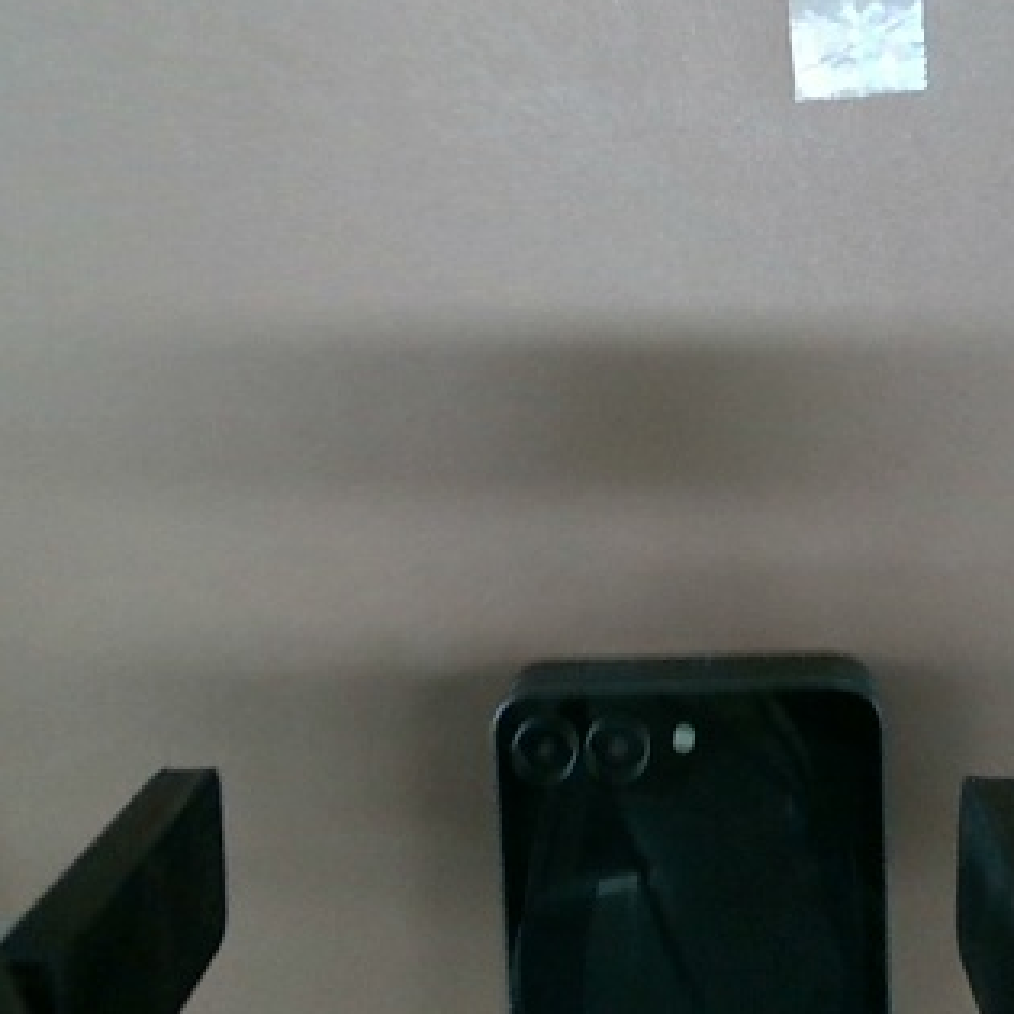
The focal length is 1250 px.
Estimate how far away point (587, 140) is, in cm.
22.7
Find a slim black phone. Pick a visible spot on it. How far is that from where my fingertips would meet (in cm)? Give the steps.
Where the fingertips would meet: at (594, 804), depth ~ 16.4 cm
Slim black phone: at (687, 803), depth ~ 22.1 cm
Ahead = object depth - fingertip depth = 22.1 - 16.4 = 5.7 cm
Right of the fingertips ~ 1.3 cm
Down from the fingertips ~ 2.1 cm
Total distance = sqrt(ahead**2 + right**2 + down**2) = sqrt(5.7**2 + 1.3**2 + 2.1**2) = 6.2 cm
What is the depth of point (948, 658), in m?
0.235
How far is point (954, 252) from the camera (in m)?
0.227
